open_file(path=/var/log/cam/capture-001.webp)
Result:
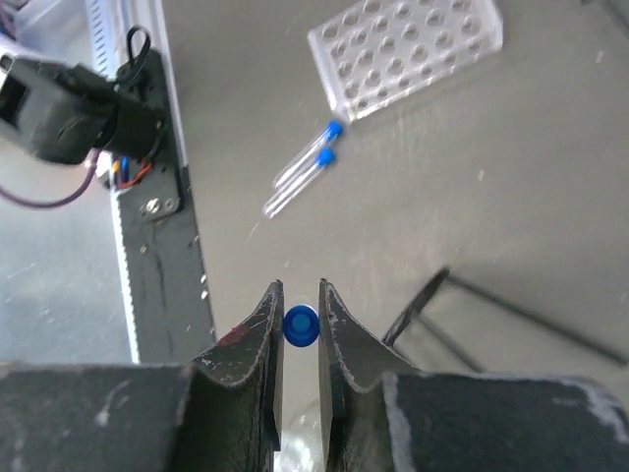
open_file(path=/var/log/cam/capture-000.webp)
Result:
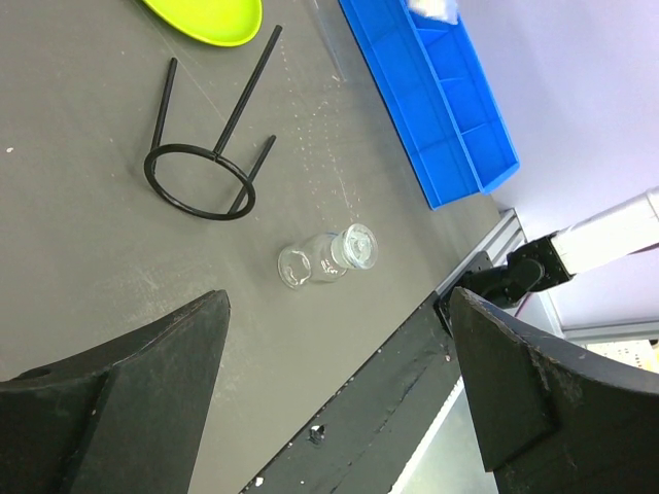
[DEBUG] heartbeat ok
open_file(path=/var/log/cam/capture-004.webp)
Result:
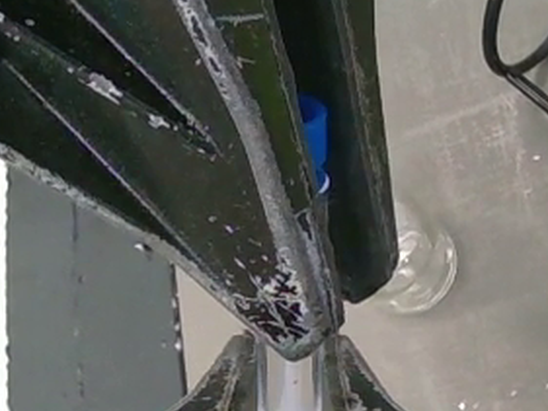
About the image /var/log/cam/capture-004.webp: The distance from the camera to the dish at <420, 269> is 331 mm.
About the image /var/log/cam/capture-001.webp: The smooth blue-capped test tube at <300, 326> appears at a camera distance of 130 mm.
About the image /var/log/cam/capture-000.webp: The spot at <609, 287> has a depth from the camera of 774 mm.
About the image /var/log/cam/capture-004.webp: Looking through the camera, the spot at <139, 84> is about 108 mm away.
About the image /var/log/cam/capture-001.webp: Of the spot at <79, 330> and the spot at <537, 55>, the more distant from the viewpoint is the spot at <79, 330>.
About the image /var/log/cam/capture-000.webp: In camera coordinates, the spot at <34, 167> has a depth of 260 mm.
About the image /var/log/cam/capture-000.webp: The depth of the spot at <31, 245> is 248 mm.
